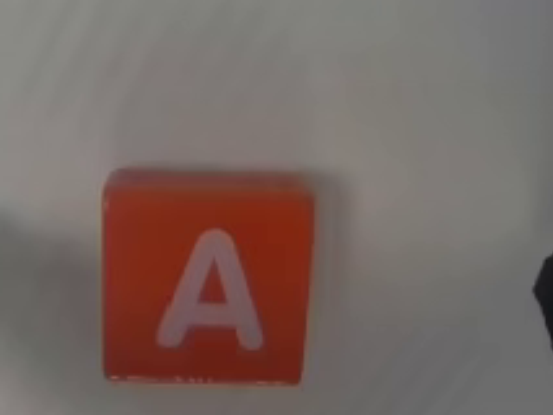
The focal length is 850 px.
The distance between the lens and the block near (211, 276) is 121 millimeters.
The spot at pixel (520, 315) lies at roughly 145 millimeters from the camera.
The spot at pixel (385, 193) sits 138 millimeters from the camera.
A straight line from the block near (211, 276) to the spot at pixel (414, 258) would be 37 millimeters long.
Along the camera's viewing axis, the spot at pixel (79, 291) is 135 millimeters out.
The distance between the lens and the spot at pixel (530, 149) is 139 millimeters.
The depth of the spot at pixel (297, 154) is 135 millimeters.
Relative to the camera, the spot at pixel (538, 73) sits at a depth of 137 millimeters.
